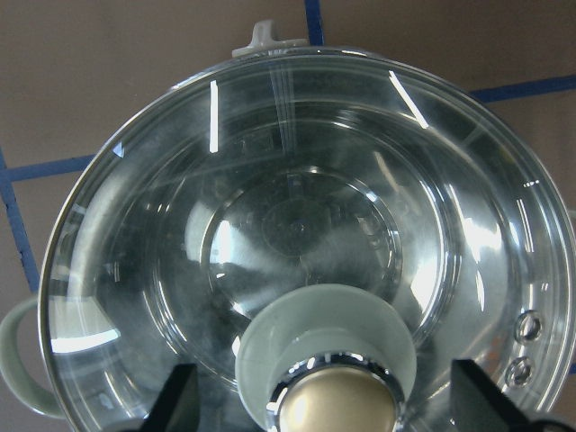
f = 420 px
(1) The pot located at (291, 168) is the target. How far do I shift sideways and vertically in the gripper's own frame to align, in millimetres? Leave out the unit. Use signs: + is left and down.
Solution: +12, -79
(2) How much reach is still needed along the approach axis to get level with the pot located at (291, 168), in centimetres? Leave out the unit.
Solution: 10.8
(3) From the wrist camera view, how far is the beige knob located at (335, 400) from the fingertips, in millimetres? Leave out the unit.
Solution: 27
